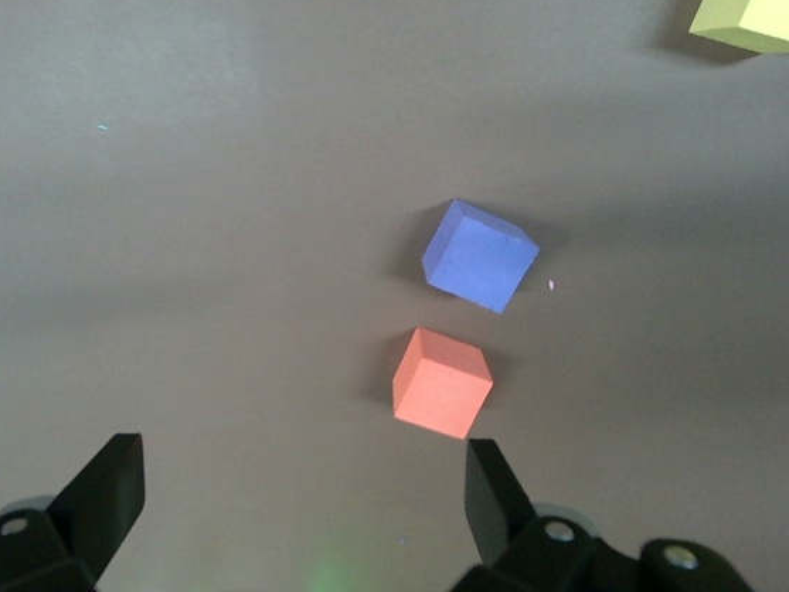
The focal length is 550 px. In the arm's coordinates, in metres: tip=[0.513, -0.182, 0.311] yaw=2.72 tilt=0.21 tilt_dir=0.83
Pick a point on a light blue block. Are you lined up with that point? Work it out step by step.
Light blue block: at (479, 255)
Going straight down, the gripper lands at: (352, 226)
Offset right in the image ≈ 0.097 m
Offset up in the image ≈ -0.009 m
Image right, in the arm's axes = (cos(yaw), sin(yaw)) = (cos(2.72), sin(2.72)) = (-0.912, 0.409)
Image up, in the arm's axes = (-sin(yaw), cos(yaw)) = (-0.409, -0.912)
Move = offset right × image right + offset up × image up = 0.097 × (-0.912, 0.409) + (-0.009) × (-0.409, -0.912) = (-0.085, 0.048) m
New position = tip + move = (0.513, -0.182) + (-0.085, 0.048) = (0.428, -0.134) m
Distance to move = √((-0.085)² + 0.048²) = 0.098 m
Lined up (within 0.02 m)? 0.098 ≥ 0.02, so no
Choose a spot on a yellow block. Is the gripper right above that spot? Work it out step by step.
Yellow block: at (742, 12)
Going straight down, the gripper lands at: (352, 226)
Offset right in the image ≈ 0.256 m
Offset up in the image ≈ 0.153 m
Image right, in the arm's axes = (cos(yaw), sin(yaw)) = (cos(2.72), sin(2.72)) = (-0.912, 0.409)
Image up, in the arm's axes = (-sin(yaw), cos(yaw)) = (-0.409, -0.912)
Move = offset right × image right + offset up × image up = 0.256 × (-0.912, 0.409) + 0.153 × (-0.409, -0.912) = (-0.296, -0.035) m
New position = tip + move = (0.513, -0.182) + (-0.296, -0.035) = (0.217, -0.217) m
Distance to move = √((-0.296)² + (-0.035)²) = 0.298 m
Lined up (within 0.02 m)? 0.298 ≥ 0.02, so no
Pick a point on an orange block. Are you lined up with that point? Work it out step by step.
Orange block: at (444, 380)
Going straight down, the gripper lands at: (352, 226)
Offset right in the image ≈ 0.075 m
Offset up in the image ≈ -0.116 m
Image right, in the arm's axes = (cos(yaw), sin(yaw)) = (cos(2.72), sin(2.72)) = (-0.912, 0.409)
Image up, in the arm's axes = (-sin(yaw), cos(yaw)) = (-0.409, -0.912)
Move = offset right × image right + offset up × image up = 0.075 × (-0.912, 0.409) + (-0.116) × (-0.409, -0.912) = (-0.021, 0.136) m
New position = tip + move = (0.513, -0.182) + (-0.021, 0.136) = (0.492, -0.046) m
Distance to move = √((-0.021)² + 0.136²) = 0.138 m
Lined up (within 0.02 m)? 0.138 ≥ 0.02, so no
